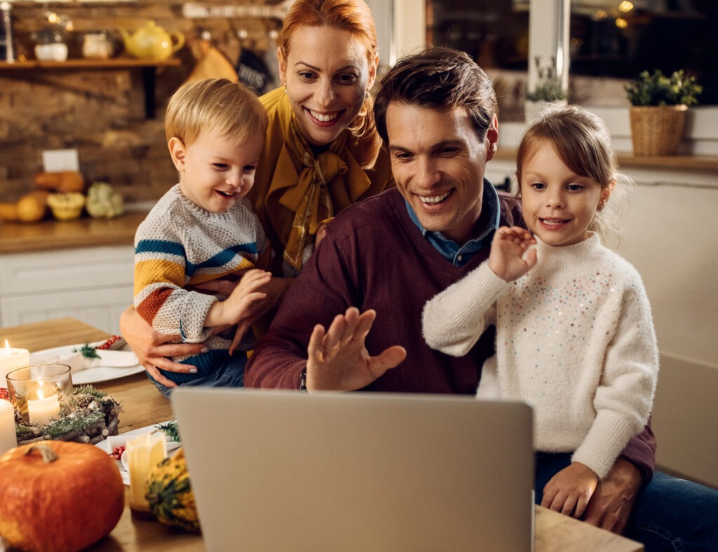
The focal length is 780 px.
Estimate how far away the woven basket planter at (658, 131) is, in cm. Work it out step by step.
Edge pixels: (630, 128), (684, 128)
Physical size: about 18.9 cm
Size in the image = 684 - 630 = 54 px
Depth = focal length * physical size / size in the image = 780 * 18.9 / 54 = 273.0 cm
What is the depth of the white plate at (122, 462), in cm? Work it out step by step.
Edge pixels: (115, 462), (175, 421)
Physical size: about 12.0 cm
Size in the image = sqrt((175 - 115)^2 + (462 - 421)^2) = 73 px
Depth = focal length * physical size / size in the image = 780 * 12.0 / 73 = 128.2 cm
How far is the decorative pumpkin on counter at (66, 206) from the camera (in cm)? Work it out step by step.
Edge pixels: (46, 202), (85, 202)
Physical size: about 18.5 cm
Size in the image = 85 - 46 = 39 px
Depth = focal length * physical size / size in the image = 780 * 18.5 / 39 = 370.0 cm
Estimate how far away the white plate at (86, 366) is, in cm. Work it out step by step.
Edge pixels: (31, 364), (134, 353)
Physical size: about 23.6 cm
Size in the image = sqrt((134 - 31)^2 + (364 - 353)^2) = 104 px
Depth = focal length * physical size / size in the image = 780 * 23.6 / 104 = 177.0 cm
